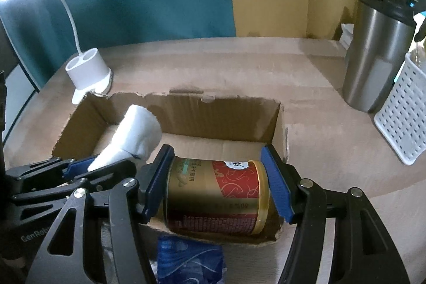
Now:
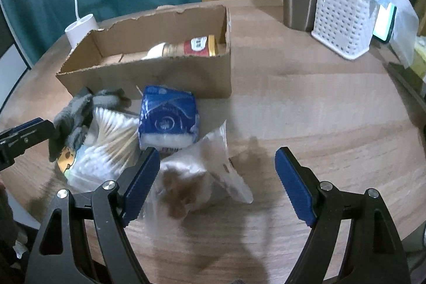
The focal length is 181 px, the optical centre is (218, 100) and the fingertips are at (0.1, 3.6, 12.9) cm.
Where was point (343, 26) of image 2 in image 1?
[416, 131]
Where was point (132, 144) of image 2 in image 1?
out of view
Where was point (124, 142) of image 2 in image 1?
out of view
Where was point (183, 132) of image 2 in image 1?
out of view
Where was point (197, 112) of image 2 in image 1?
[224, 266]
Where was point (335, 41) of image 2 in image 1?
[401, 142]
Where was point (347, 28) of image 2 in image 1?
[420, 136]
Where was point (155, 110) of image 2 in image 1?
[175, 273]
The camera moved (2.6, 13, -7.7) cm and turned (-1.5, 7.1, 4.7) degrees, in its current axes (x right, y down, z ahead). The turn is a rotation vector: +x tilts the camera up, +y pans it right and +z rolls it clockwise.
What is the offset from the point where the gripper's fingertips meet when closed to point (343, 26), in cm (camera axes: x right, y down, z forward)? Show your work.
Same point in image 1: (416, 131)
Lens distortion: too large to triangulate
Estimated depth ≈ 21.5 cm
Right of the camera ≈ 19.6 cm
Down from the camera ≈ -11.5 cm
Offset = (right, down, depth) − fingertips = (19.6, -11.5, 21.5) − (0.1, 3.6, 12.9) = (19.5, -15.1, 8.6) cm
Between the fingers? no
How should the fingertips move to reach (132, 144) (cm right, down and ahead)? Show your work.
Same point in image 1: out of view, so can't triangulate
Estimated depth ≈ 15.3 cm
Right of the camera ≈ -8.0 cm
Down from the camera ≈ 4.1 cm
Offset = (right, down, depth) − fingertips = (-8.0, 4.1, 15.3) − (0.1, 3.6, 12.9) = (-8.1, 0.5, 2.4) cm
Between the fingers? no
